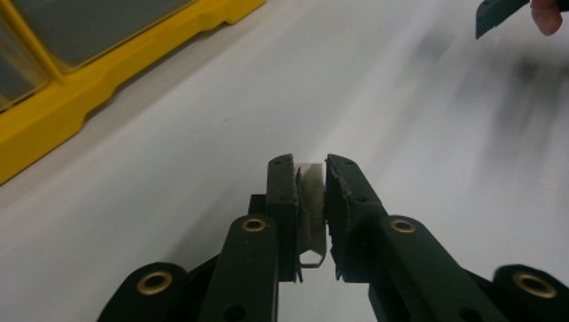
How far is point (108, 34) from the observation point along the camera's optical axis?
6.68 inches

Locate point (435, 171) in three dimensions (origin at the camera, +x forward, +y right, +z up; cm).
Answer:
(19.3, 10.1, -0.7)

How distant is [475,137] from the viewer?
0.212 m

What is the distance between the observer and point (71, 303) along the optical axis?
132mm

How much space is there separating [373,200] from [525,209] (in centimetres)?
17.0

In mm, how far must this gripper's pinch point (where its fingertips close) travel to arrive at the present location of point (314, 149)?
81

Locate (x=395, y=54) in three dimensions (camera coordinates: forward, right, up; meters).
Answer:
(0.250, 0.095, 0.092)

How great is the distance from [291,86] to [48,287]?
7.22 inches

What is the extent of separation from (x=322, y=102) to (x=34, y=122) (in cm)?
17.1

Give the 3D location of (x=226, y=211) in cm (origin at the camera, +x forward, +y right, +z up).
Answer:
(16.4, -3.3, -2.8)

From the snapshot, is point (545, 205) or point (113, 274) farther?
point (545, 205)

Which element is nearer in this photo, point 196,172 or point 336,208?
point 336,208

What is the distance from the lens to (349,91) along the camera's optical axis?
0.222 meters

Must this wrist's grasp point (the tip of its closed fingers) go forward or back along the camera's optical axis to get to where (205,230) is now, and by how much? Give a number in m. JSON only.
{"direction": "forward", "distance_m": 0.044}

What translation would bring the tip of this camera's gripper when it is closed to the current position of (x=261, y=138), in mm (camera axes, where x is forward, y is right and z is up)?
(78, -25, 22)

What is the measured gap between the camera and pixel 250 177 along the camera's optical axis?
0.176 metres

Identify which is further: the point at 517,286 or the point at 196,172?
the point at 196,172

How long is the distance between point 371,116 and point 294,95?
0.189 ft

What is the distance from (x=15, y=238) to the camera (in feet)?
0.470

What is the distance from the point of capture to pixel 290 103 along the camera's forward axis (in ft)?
0.689

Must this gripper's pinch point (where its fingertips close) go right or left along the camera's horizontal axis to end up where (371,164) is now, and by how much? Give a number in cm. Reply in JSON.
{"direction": "right", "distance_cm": 4.7}

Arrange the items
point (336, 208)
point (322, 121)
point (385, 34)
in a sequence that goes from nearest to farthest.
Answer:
point (336, 208)
point (322, 121)
point (385, 34)

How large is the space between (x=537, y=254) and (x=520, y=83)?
15.2 centimetres

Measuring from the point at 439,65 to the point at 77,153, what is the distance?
27.8 centimetres

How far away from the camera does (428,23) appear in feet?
0.912

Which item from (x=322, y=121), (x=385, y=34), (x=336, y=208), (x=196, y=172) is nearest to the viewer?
(x=336, y=208)

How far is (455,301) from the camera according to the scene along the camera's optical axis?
4.8 centimetres
